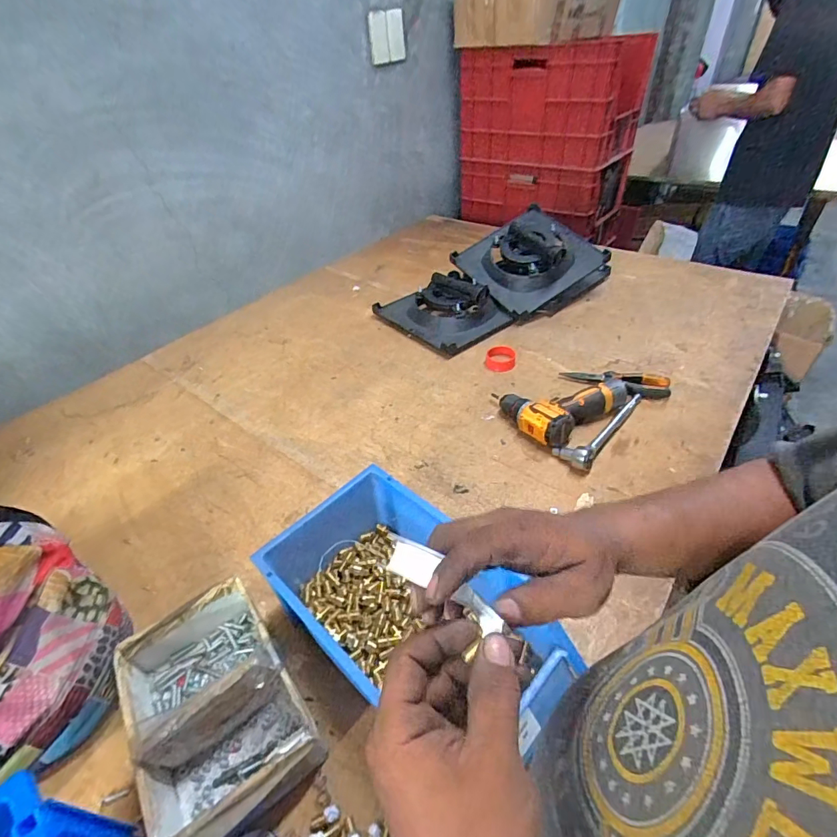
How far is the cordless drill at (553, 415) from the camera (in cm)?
86.0
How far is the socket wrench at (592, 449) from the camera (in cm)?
80.2
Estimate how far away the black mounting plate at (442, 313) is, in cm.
114.0
